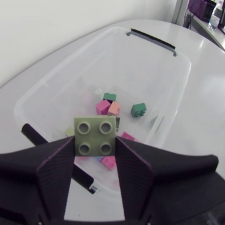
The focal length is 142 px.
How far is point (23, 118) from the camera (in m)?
0.170
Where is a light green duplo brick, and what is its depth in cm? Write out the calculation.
Pixel: (95, 135)
Endpoints: (74, 135), (115, 135)
Size in pixels = 115 − 74 = 41 px
Physical size ≈ 3.1 cm
Depth = focal length × physical size / size in pixels = 142 × 3.1 / 41 = 10.7 cm
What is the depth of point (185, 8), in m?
0.594
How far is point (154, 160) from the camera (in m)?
0.051
